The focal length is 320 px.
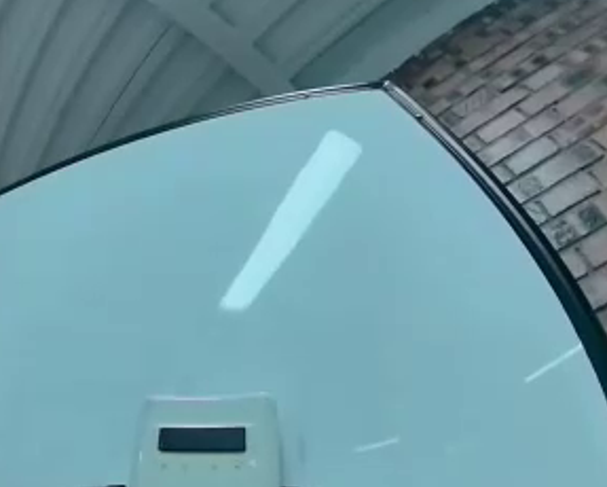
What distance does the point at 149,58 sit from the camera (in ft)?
4.610

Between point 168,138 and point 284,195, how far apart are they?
202 millimetres

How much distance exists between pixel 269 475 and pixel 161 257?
16.5 cm

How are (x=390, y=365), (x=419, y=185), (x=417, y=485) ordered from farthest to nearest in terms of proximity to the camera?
(x=419, y=185)
(x=390, y=365)
(x=417, y=485)

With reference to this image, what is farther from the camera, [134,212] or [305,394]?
[134,212]

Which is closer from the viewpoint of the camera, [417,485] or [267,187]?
[417,485]

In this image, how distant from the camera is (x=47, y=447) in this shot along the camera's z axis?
0.105m

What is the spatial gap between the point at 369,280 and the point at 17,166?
224.2 cm

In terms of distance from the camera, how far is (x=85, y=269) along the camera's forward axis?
20.4 cm

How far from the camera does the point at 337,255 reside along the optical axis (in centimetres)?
19.7

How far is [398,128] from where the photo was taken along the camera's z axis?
321 mm

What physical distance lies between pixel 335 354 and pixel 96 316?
5.83 inches

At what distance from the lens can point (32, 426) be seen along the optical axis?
11.3cm

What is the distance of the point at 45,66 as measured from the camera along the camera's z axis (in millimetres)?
1253

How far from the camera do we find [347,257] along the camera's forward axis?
19.6 cm

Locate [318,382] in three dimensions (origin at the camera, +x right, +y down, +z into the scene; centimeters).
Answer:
(0.9, 6.1, 13.8)

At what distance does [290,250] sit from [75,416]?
0.159m

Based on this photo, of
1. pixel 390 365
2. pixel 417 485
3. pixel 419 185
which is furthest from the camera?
pixel 419 185

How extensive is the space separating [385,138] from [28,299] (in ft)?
1.089

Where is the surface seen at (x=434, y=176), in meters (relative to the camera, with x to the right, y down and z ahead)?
(0.100, -0.052, 0.256)

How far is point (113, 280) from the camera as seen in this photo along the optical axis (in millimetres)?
194

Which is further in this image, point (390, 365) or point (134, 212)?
point (134, 212)

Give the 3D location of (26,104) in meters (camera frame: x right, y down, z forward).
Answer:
(-1.386, -0.863, 1.330)
